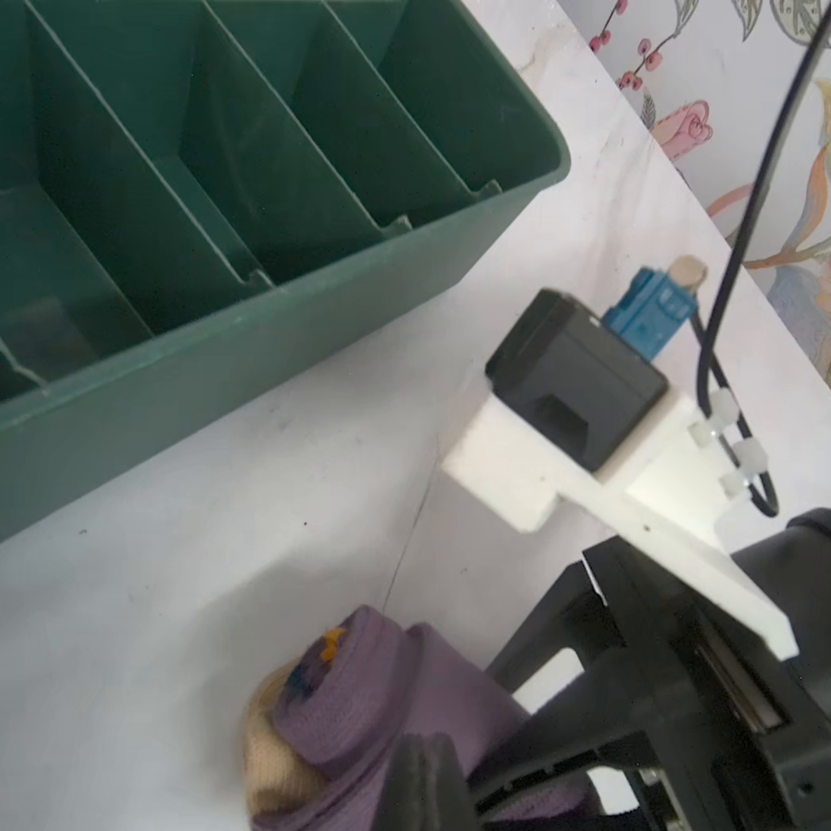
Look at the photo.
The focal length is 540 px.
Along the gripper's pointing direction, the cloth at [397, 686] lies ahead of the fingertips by 45 mm.
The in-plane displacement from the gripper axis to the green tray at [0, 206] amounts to 150 mm left and 79 mm up.
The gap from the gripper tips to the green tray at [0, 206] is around 226 mm.
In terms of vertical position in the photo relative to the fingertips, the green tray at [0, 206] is further up.
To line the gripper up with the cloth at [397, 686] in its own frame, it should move 6 mm left and 30 mm down.
